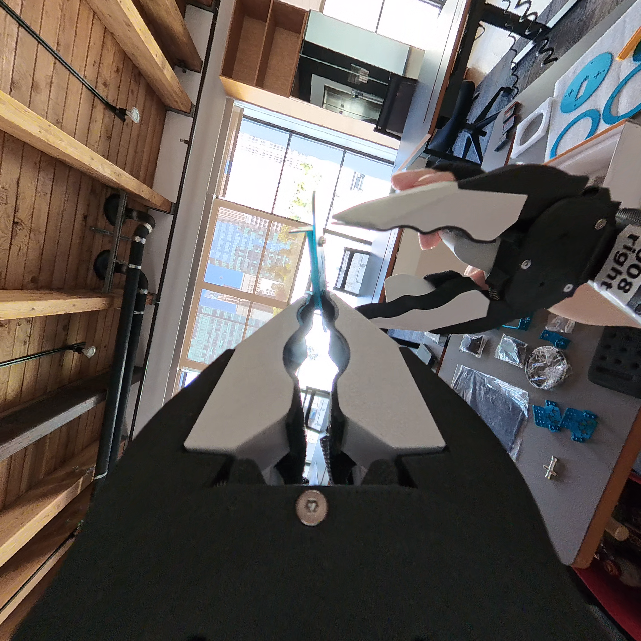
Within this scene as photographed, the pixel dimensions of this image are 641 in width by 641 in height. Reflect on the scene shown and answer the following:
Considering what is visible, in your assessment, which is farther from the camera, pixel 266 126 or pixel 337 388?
pixel 266 126

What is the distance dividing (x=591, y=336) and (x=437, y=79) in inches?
81.69

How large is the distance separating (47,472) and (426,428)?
4.454 meters

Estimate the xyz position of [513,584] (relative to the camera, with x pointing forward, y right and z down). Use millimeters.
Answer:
(41, 30, 41)

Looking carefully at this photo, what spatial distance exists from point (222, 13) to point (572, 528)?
5109 millimetres

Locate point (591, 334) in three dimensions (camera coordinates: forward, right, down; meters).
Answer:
(0.530, 0.534, 0.027)

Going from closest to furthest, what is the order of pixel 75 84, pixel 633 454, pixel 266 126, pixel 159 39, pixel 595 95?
1. pixel 633 454
2. pixel 595 95
3. pixel 75 84
4. pixel 159 39
5. pixel 266 126

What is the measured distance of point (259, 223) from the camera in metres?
3.887

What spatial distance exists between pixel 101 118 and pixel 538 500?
385.3cm

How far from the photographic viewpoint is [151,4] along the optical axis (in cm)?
256.6

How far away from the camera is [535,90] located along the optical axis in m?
0.890

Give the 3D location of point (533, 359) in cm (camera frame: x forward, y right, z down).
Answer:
(62.8, 49.8, 9.2)

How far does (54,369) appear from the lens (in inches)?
105.11

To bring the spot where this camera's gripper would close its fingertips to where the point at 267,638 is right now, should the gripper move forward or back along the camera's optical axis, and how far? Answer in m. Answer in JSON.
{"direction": "back", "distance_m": 0.116}

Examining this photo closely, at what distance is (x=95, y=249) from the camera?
2.799 metres

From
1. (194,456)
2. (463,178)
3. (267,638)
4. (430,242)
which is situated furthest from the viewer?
(430,242)

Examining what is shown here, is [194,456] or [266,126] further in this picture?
[266,126]

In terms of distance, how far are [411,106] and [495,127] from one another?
171.8cm

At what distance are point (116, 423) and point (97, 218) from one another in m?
2.268

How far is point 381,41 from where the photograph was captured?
3.153 meters

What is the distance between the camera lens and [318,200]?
3.896 metres

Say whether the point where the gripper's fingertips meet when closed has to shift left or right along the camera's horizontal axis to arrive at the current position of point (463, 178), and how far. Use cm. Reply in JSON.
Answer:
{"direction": "right", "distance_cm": 8.3}

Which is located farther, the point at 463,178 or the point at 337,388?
the point at 463,178

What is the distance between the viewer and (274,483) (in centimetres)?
78.8

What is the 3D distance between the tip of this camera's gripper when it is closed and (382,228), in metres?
0.048

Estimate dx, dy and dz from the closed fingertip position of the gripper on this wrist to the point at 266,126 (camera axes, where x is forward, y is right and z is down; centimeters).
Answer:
(358.4, -74.4, -268.3)

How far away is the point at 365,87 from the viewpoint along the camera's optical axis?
323.2cm
